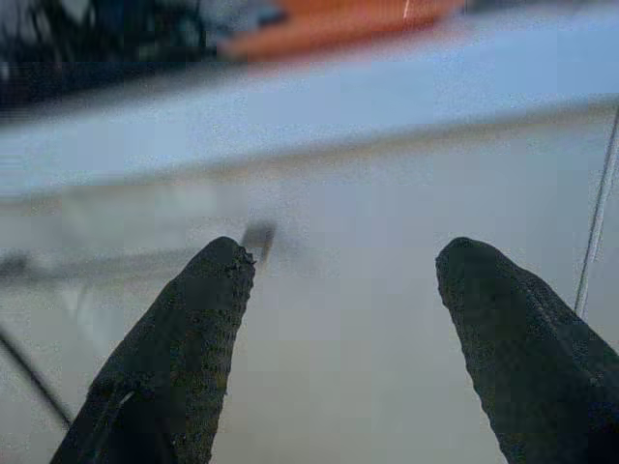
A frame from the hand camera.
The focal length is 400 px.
Of the two, the spot at (578, 338) and the spot at (44, 241), the one nearest the camera is the spot at (578, 338).
In camera coordinates, the spot at (187, 195) has a depth of 248 millimetres.
The direct distance between the spot at (85, 246) and the spot at (578, 338) works out to 293 millimetres.
In terms of distance to the camera, between the spot at (425, 125) and the spot at (85, 246) the larger belongs to the spot at (85, 246).
The spot at (209, 136) appears at a camera distance of 211 millimetres.
The z-distance from the camera to the spot at (554, 239) is 251 millimetres.
distance from the spot at (44, 241) to the spot at (554, 239) is roughly 347 millimetres
